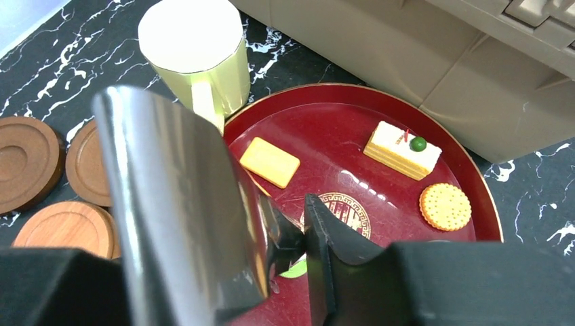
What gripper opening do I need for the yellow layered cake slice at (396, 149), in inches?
1.5 inches, roughly.
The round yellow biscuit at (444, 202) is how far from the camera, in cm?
Looks like 28.8 centimeters.
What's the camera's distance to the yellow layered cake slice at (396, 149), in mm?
281 millimeters from the camera.
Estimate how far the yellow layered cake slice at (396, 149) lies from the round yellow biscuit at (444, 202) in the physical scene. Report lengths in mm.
Roughly 73 millimeters in a straight line.
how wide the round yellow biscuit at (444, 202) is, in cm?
Looks like 4.9 centimeters.
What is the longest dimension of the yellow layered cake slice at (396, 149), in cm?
Best guess, 6.5 centimeters.
